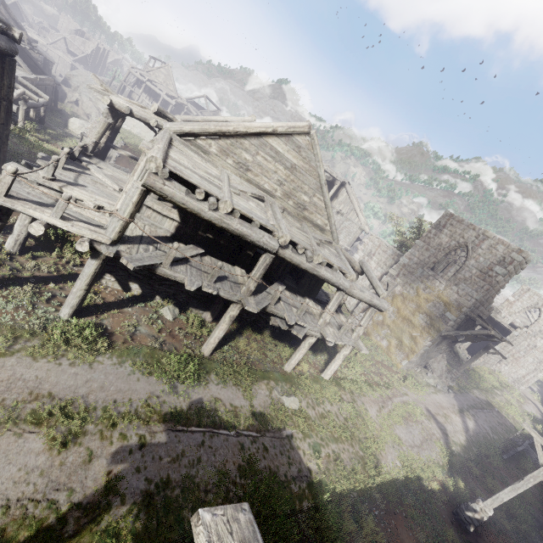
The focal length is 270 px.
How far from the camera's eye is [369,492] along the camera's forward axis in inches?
376

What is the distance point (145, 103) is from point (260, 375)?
48434 millimetres

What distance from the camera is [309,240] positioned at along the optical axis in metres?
11.0

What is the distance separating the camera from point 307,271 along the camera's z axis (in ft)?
34.7

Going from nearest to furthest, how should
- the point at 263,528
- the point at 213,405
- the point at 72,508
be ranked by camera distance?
the point at 72,508 → the point at 263,528 → the point at 213,405

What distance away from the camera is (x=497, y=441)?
1942cm

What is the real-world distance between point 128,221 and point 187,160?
2636mm

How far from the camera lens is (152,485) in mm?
5957

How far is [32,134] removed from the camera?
2364cm

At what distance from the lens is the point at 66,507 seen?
4930 mm

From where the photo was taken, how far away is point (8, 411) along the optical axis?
18.1 ft

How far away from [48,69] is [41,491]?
198 ft

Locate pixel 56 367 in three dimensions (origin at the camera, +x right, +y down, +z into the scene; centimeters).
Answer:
(-527, 236, 665)

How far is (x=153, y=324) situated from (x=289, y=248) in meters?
5.82

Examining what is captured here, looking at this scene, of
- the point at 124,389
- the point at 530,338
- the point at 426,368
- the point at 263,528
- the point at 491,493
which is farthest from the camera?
the point at 530,338

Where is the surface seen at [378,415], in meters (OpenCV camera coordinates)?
(5.48, 7.34, 13.85)

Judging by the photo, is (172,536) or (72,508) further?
(172,536)

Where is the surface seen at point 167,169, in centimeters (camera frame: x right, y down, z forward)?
(-282, -278, 738)

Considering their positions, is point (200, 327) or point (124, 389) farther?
point (200, 327)

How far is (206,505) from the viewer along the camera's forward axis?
625 centimetres

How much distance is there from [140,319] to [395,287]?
59.1 feet

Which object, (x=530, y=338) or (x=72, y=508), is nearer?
(x=72, y=508)

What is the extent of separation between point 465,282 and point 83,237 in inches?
865
